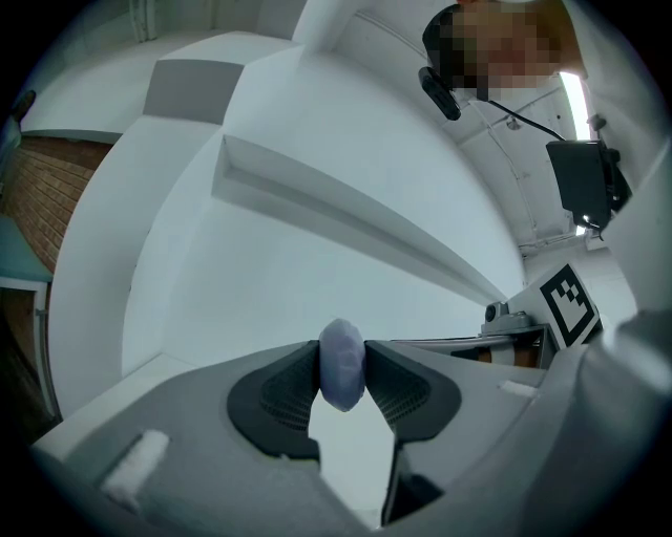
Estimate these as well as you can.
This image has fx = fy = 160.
Estimate the camera's range to the soap at (340,362). (Unit: millimeters)
around 87 millimeters
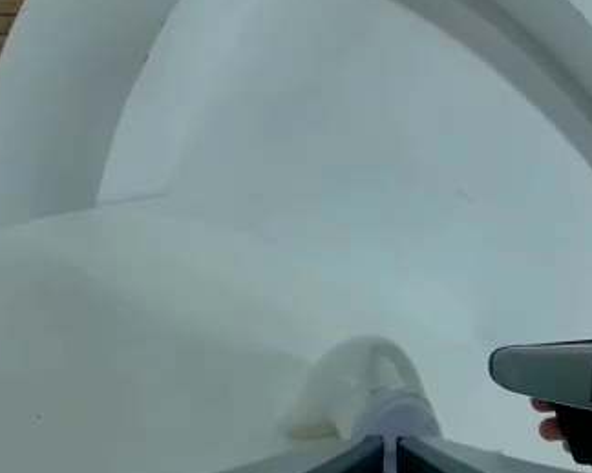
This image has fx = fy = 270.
Estimate the camera's range to the surface at (218,247). (Unit: millimeters)
around 449 millimeters
